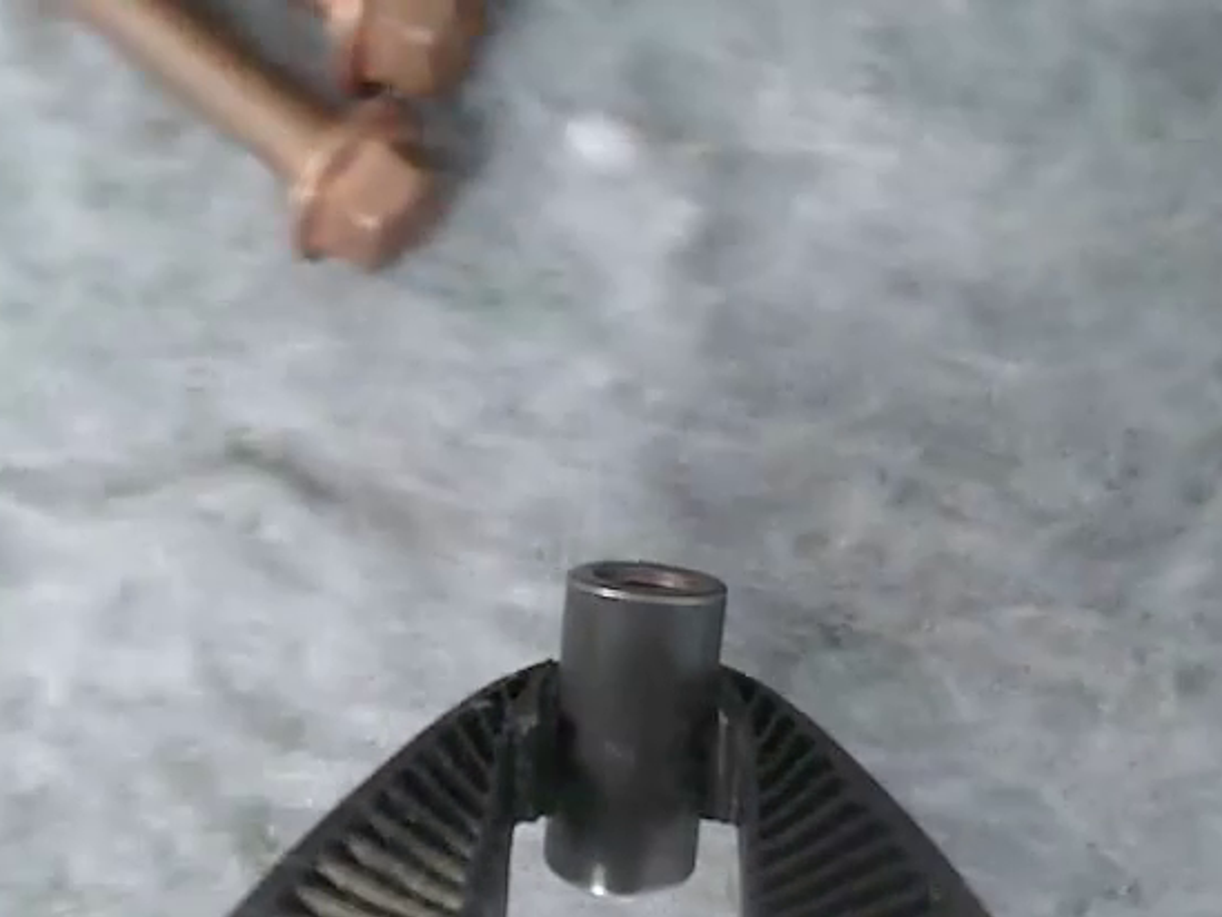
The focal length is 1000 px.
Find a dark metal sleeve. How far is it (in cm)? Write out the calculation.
Position in the image: (642, 633)
Endpoints: (622, 893), (648, 565)
Apparent size = √((648 − 622)² + (893 − 565)²) = 329 px
Real size ≈ 3.7 cm
Depth = focal length × real size ÷ apparent size = 1000 × 3.7 ÷ 329 = 11.2 cm
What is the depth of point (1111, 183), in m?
0.122
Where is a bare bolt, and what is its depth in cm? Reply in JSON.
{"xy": [355, 172], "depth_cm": 11.5}
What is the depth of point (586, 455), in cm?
13.2
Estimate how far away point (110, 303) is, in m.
0.128
